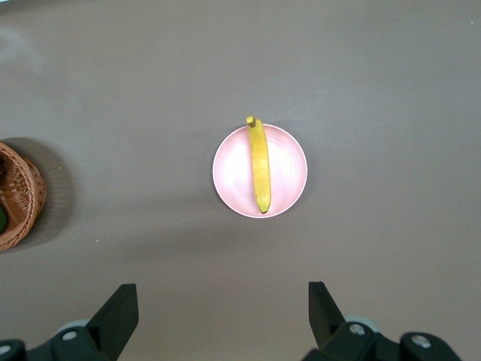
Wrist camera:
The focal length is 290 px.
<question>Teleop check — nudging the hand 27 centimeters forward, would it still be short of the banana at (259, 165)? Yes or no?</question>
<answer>Yes</answer>
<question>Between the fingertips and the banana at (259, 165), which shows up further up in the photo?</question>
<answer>The banana at (259, 165)</answer>
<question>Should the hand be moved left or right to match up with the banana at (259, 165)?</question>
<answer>Right</answer>
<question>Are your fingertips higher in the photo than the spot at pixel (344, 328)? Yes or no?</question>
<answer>Yes</answer>
